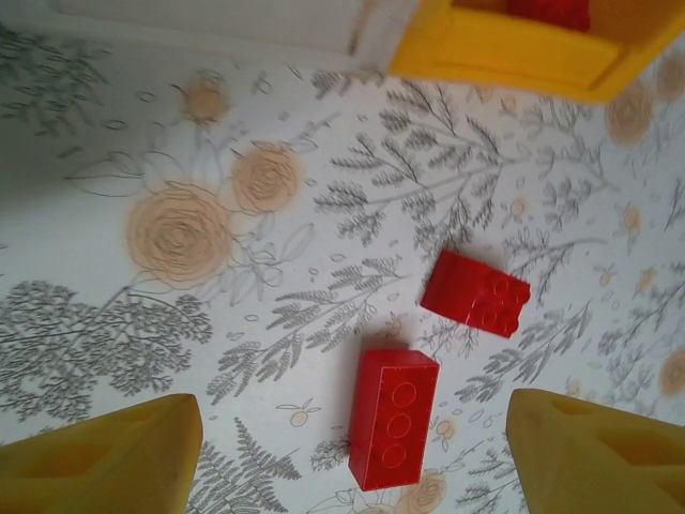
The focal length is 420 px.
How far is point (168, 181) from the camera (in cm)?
16.5
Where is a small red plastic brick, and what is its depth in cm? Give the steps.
Position in the image: (396, 379)
Edge pixels: (381, 488), (401, 350)
Size in the image = sqrt((401 - 381)^2 + (488 - 350)^2) = 139 px
Real size ≈ 6.7 cm
Depth = focal length * real size / size in the image = 420 * 6.7 / 139 = 20.2 cm
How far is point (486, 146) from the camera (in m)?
0.215
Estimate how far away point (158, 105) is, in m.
0.159
